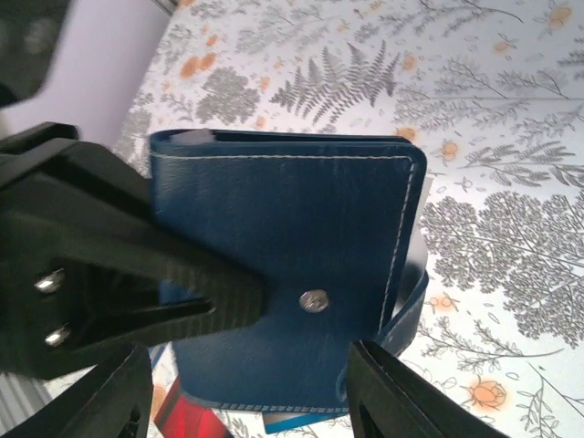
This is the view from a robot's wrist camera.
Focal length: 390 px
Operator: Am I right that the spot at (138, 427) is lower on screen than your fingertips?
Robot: yes
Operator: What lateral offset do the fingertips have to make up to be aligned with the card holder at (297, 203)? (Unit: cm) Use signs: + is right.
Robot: +1
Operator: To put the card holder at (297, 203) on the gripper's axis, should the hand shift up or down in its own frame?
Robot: up
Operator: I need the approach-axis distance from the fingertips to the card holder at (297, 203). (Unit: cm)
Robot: 3
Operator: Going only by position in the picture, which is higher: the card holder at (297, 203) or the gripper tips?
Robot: the card holder at (297, 203)
